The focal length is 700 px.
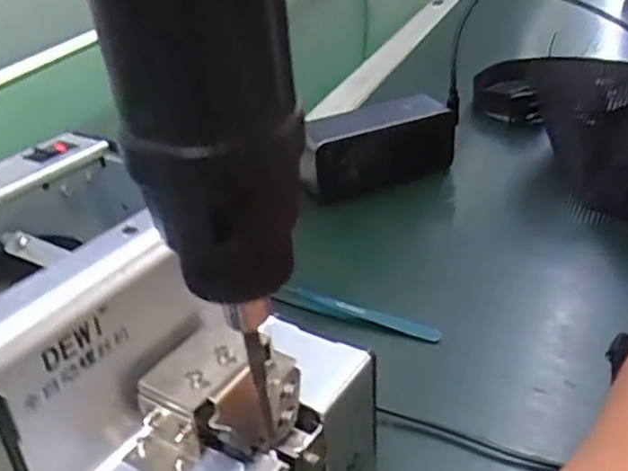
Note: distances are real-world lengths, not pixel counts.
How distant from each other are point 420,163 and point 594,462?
394 mm

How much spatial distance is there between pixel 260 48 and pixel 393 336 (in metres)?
0.321

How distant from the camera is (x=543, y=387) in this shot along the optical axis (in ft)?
1.241

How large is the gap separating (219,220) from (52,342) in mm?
121

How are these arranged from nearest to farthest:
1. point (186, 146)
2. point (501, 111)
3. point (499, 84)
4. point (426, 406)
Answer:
1. point (186, 146)
2. point (426, 406)
3. point (501, 111)
4. point (499, 84)

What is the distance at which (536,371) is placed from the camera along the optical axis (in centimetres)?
39.1

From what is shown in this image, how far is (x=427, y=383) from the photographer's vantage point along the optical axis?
38.6 cm

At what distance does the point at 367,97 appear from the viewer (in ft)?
2.515

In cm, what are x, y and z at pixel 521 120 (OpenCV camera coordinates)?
(19.8, -10.9, 65.7)

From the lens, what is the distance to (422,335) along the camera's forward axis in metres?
0.421

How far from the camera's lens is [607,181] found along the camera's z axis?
0.499 metres

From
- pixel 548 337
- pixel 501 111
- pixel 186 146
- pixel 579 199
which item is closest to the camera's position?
pixel 186 146

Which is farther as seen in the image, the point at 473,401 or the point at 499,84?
the point at 499,84

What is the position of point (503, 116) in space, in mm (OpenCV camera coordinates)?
(183, -115, 666)

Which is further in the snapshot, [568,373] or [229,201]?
[568,373]

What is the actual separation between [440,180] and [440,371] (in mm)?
228

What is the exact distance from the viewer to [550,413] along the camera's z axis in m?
0.360

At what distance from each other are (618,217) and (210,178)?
1.489 feet

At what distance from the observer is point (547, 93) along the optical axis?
0.653 m

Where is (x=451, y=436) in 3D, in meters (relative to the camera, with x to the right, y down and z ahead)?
(0.070, 0.103, 0.355)

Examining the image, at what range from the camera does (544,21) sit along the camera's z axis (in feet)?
2.197

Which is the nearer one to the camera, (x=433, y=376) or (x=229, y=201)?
(x=229, y=201)

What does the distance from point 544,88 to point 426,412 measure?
0.407m
